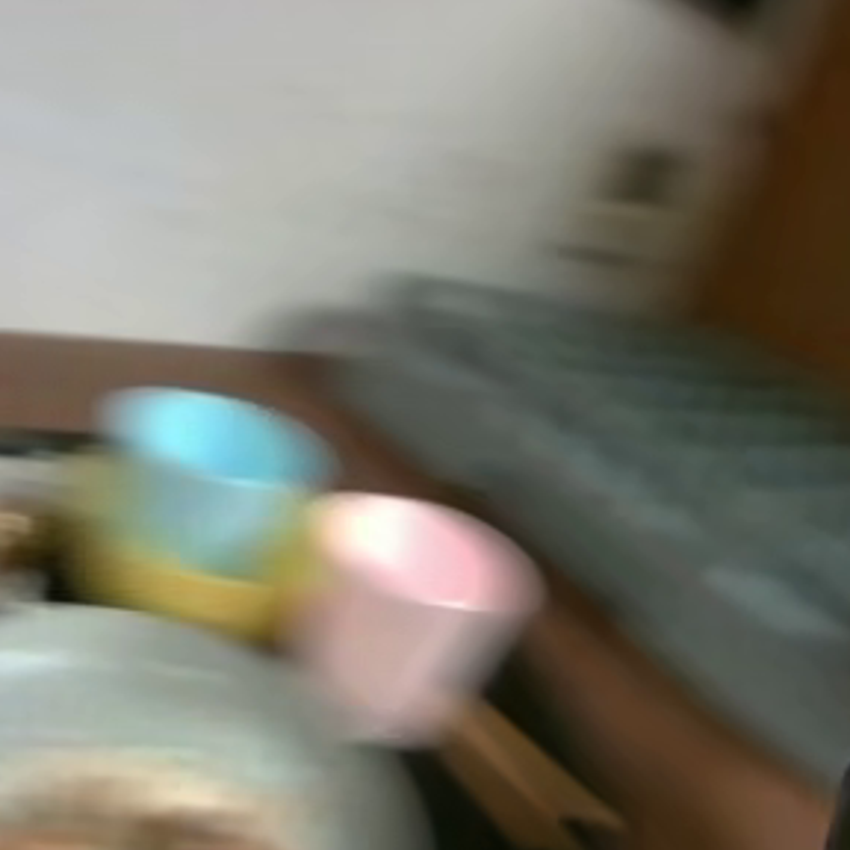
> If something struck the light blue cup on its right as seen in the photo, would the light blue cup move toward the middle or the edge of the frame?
the edge
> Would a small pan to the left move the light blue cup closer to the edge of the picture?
no
